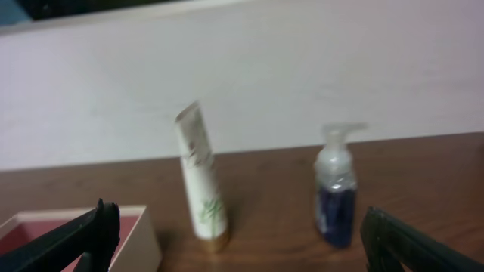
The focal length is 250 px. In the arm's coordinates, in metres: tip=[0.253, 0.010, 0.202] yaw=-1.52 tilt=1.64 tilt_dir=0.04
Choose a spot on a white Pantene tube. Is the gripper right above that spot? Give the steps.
White Pantene tube: at (207, 211)
Spot straight below the gripper: below the image
Error right in the image ≈ -0.068 m
Error up in the image ≈ 0.195 m
Image right, in the arm's axes = (cos(yaw), sin(yaw)) = (cos(-1.52), sin(-1.52)) = (0.051, -0.999)
Image up, in the arm's axes = (-sin(yaw), cos(yaw)) = (0.999, 0.051)
Move = error right × image right + error up × image up = -0.068 × (0.051, -0.999) + 0.195 × (0.999, 0.051) = (0.191, 0.078) m
Goal = tip + move = (0.253, 0.010) + (0.191, 0.078) = (0.444, 0.088) m
Length of the move = √(0.191² + 0.078²) = 0.206 m
Lined up (within 0.02 m)? 0.206 ≥ 0.02, so no
